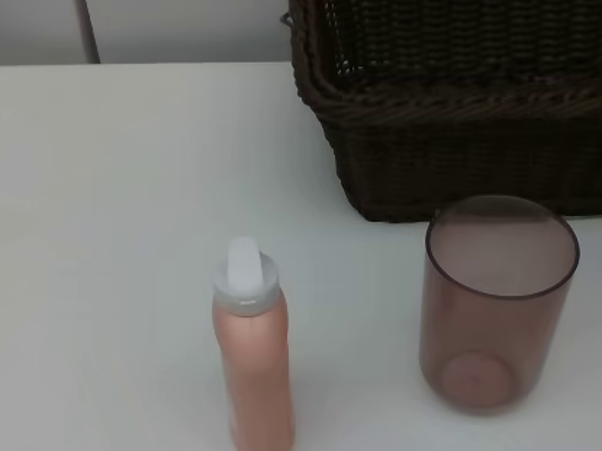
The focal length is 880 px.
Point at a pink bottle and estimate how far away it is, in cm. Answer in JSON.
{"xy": [250, 308], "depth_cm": 37.1}
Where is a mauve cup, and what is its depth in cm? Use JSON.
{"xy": [502, 255], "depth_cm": 43.9}
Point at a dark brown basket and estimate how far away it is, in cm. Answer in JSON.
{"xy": [585, 97], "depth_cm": 46.5}
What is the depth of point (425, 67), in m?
0.642
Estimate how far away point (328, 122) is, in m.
0.482
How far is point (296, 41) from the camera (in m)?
0.515
